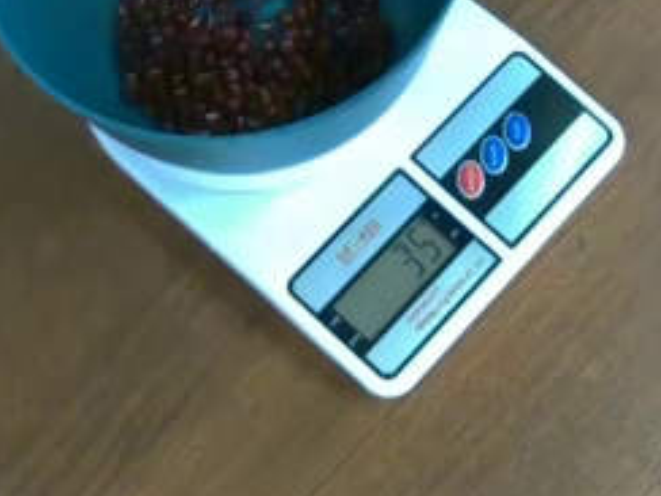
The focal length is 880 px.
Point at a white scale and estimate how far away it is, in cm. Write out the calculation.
Pixel: (375, 237)
Edge pixels: (242, 274), (481, 9)
Span in the image = sqrt((481 - 242)^2 + (274 - 9)^2) = 357 px
Physical span: about 15.3 cm
Distance = focal length * physical span / span in the image = 880 * 15.3 / 357 = 37.7 cm
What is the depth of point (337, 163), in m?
0.354
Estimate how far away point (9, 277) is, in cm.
37.1
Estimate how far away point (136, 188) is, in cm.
38.0
